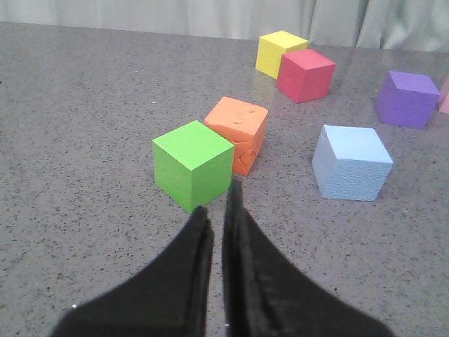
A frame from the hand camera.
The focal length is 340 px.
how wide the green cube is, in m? About 0.093 metres, judging by the image.
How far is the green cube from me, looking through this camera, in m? It's about 0.330 metres away.
